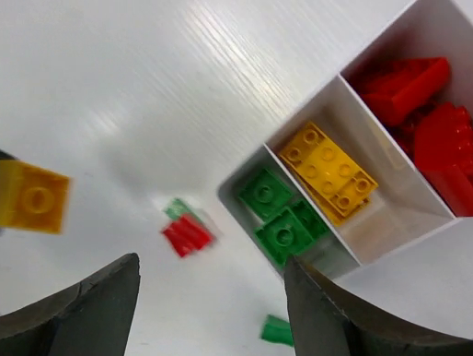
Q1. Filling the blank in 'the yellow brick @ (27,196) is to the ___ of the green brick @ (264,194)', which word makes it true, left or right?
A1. Left

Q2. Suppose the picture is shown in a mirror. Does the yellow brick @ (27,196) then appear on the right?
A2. Yes

